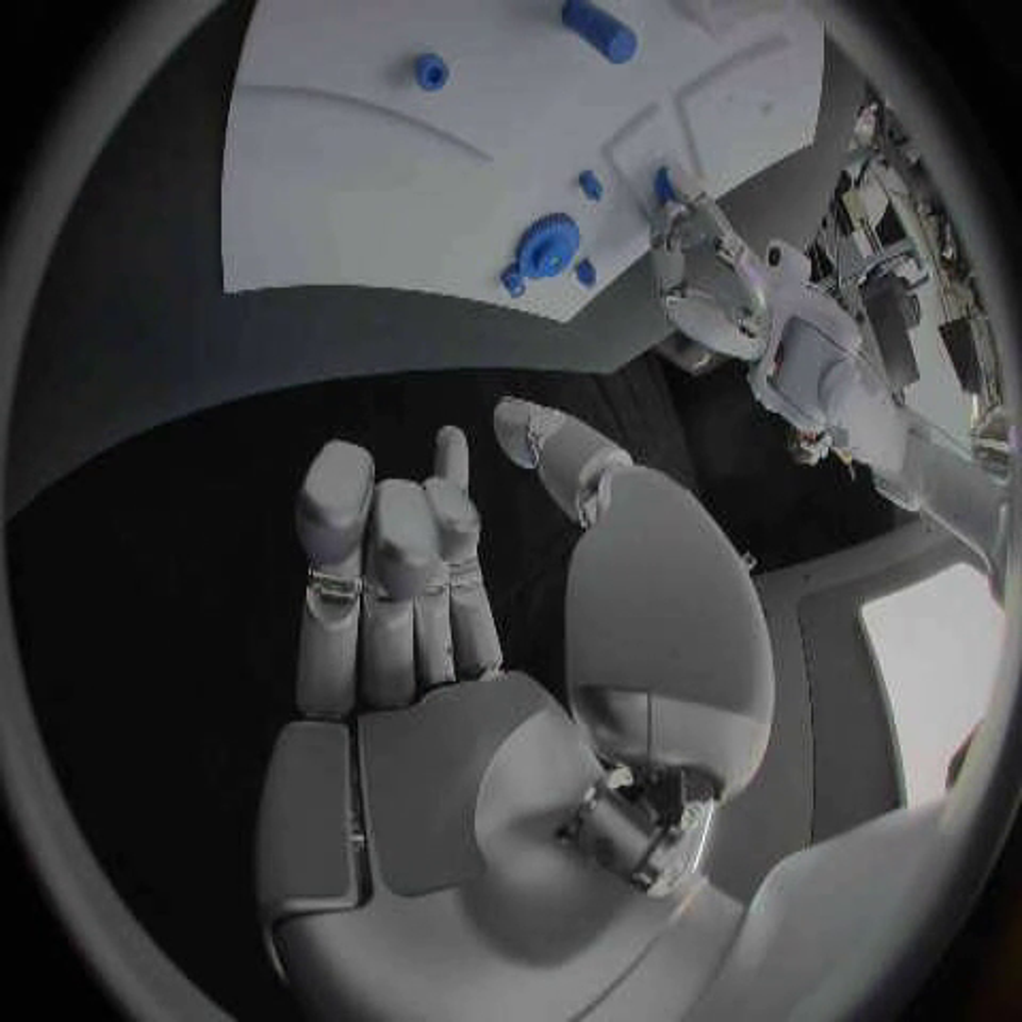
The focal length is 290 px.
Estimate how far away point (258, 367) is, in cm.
18.4
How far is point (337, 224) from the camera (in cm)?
12.4
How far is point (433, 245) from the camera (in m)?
0.18
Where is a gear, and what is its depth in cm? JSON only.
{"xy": [546, 243], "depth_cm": 20.4}
